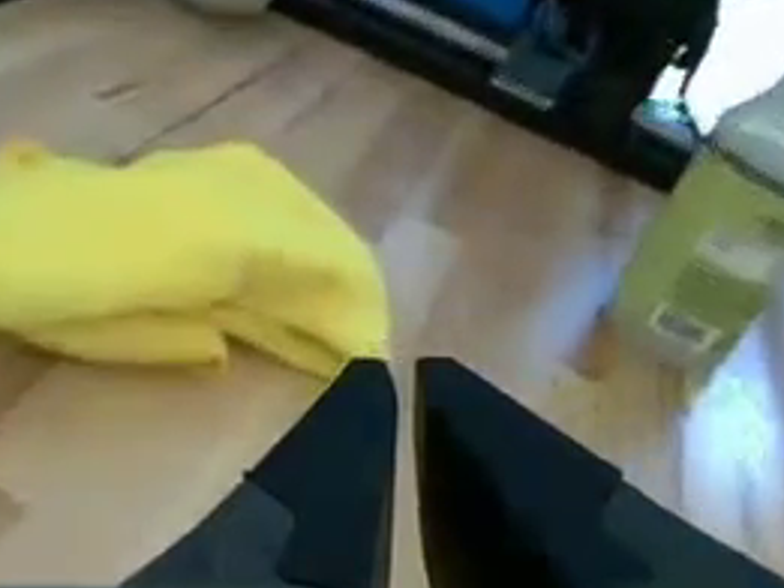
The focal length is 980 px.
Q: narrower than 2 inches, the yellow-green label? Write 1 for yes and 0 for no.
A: 0
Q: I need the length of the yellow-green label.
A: about 3.8 inches
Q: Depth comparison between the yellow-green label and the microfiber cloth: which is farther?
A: the yellow-green label
